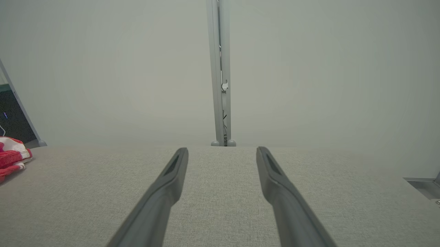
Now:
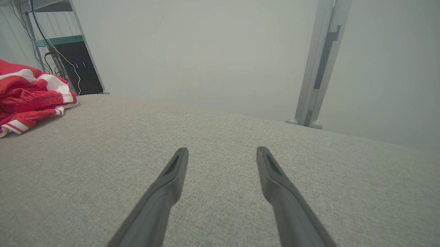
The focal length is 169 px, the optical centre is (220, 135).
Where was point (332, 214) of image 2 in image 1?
[205, 184]
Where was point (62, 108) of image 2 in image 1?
[21, 163]
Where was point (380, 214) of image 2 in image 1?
[225, 179]
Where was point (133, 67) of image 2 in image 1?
[72, 116]
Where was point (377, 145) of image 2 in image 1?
[239, 150]
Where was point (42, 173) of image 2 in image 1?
[36, 205]
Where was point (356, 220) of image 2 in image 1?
[214, 183]
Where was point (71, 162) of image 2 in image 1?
[55, 195]
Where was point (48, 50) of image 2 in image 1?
out of view
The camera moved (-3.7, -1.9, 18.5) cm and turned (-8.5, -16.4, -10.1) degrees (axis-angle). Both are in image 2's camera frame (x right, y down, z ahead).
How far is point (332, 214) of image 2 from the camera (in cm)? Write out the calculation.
In image 1: (205, 184)
Lens distortion: small
Corrected for the turn = (205, 184) rotated by (8.5, 16.4, 10.1) degrees = (247, 159)
Parallax in x = 247 - 332 = -85 px
Pixels from centre = 247 - 220 = 27 px
Depth = (focal length * move right - pixels from centre * move ahead) / parallax = (169 * (-3.7) - 27 * 18.5) / (-85) = (-625.3 - 499.5) / (-85) = -1124.8 / (-85) = 13.2 cm
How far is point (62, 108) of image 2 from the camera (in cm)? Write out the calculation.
In image 1: (21, 163)
Lens distortion: too large to triangulate
Estimated depth ≈ 33.9 cm
